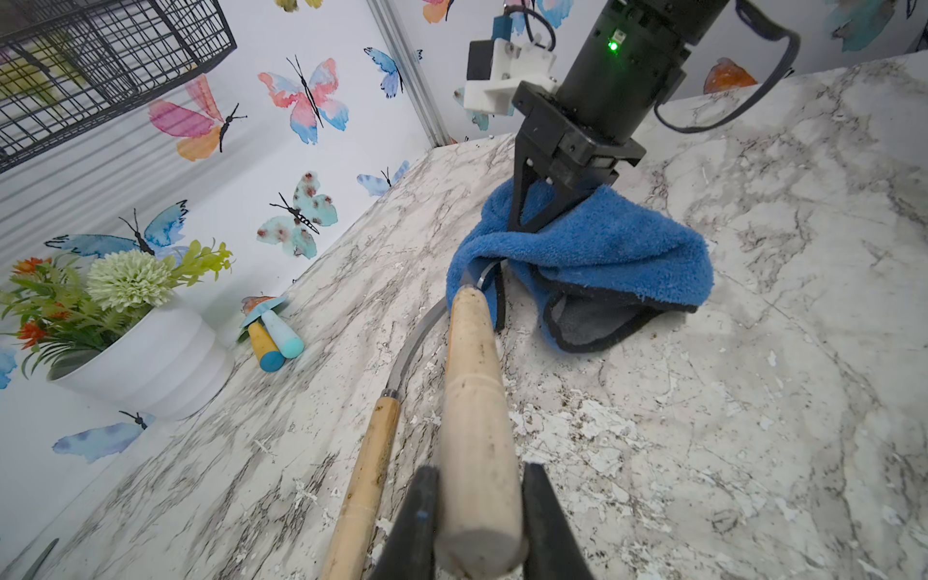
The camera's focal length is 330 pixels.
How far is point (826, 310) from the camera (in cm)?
19.9
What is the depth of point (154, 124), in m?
0.428
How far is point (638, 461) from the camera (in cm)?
18.5
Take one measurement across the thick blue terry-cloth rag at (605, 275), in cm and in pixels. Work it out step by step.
True size: about 17.0 cm
Edge pixels: (474, 228), (696, 308)
Size in pixels = sqrt((696 - 474)^2 + (308 - 228)^2) = 236 px
